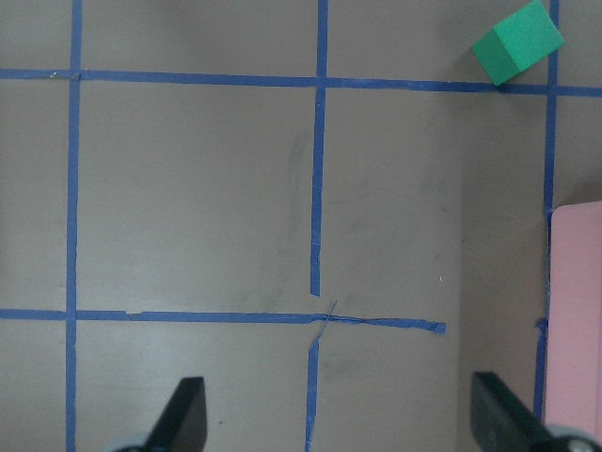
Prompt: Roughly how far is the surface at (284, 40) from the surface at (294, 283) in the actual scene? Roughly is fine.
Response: approx 241 millimetres

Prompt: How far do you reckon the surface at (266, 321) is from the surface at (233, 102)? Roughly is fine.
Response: Roughly 221 millimetres.

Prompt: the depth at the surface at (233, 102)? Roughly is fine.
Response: That's 430 millimetres.

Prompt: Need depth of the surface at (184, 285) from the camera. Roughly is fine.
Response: Its depth is about 438 millimetres.

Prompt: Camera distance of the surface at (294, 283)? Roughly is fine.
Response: Looks like 440 millimetres.

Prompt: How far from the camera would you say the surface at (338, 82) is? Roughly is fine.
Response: 432 millimetres, roughly.

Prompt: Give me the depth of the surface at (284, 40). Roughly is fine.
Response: About 428 millimetres from the camera.

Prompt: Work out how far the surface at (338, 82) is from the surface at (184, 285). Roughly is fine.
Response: Roughly 253 millimetres in a straight line.

